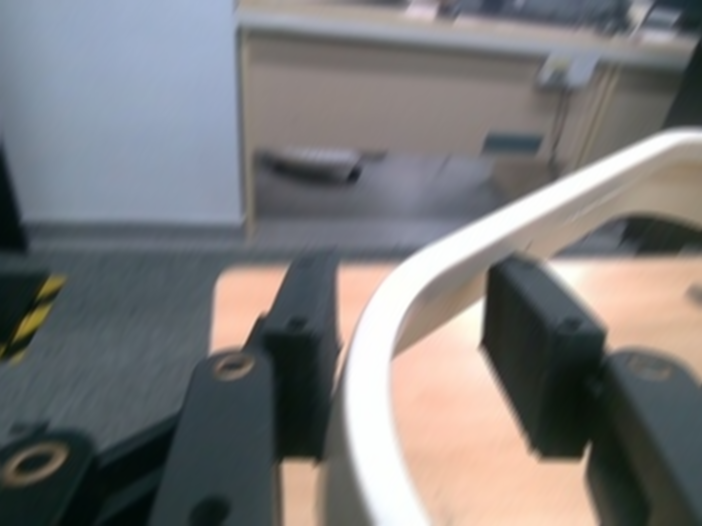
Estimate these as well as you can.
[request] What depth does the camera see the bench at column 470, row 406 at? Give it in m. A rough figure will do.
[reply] 0.4
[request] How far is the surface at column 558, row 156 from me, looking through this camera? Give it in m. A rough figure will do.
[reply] 1.7
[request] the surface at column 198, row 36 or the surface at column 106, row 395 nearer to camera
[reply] surface at column 106, row 395
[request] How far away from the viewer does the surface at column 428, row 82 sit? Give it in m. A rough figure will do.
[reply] 1.5
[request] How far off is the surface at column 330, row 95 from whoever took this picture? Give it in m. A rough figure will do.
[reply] 1.4
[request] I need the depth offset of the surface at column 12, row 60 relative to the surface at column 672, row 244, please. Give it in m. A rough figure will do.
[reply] -0.3
